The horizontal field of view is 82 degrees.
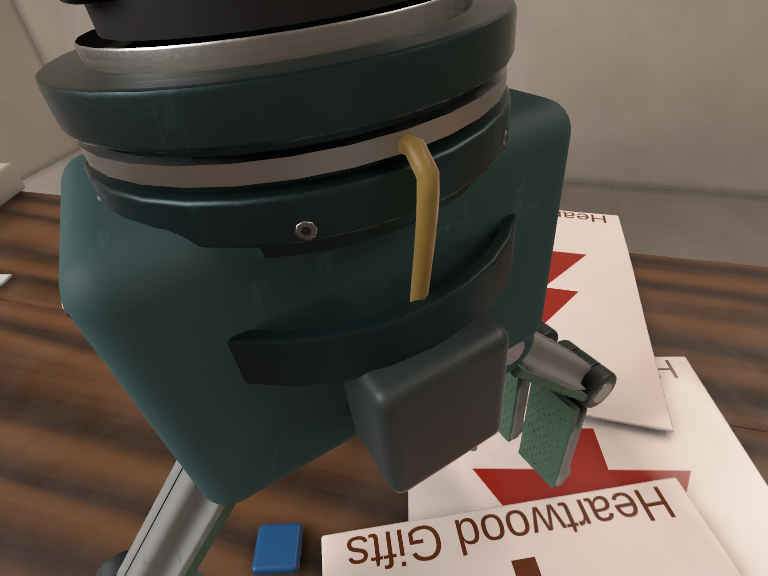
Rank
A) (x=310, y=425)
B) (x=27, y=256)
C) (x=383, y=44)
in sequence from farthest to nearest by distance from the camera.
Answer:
(x=27, y=256), (x=310, y=425), (x=383, y=44)

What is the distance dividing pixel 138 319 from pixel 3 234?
0.653 m

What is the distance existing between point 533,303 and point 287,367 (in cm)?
7.7

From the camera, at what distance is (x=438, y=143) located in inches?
2.84

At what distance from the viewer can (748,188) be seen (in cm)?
199.1

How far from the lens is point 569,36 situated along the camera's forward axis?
1.806 m

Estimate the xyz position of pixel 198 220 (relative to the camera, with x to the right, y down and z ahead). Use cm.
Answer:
(-2.8, -1.0, 6.8)

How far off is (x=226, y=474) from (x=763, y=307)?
475mm

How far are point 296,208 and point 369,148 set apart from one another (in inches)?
0.54

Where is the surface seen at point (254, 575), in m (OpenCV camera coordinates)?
(-0.073, 0.161, 0.250)

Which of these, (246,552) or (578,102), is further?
(578,102)

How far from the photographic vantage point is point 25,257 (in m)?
0.511

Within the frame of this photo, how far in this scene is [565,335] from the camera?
373mm

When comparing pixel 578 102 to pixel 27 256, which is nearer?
pixel 27 256

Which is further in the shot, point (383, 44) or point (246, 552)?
point (246, 552)

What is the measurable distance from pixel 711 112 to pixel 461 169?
2.333m

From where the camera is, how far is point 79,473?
30.2 cm

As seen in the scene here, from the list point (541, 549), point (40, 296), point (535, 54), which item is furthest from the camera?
point (535, 54)

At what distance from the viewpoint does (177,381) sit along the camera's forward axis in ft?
0.262

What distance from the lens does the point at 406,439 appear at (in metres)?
0.089

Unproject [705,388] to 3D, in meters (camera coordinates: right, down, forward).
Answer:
(0.237, 0.074, 0.329)

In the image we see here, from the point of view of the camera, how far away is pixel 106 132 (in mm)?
62

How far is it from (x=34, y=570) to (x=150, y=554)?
19.2 cm
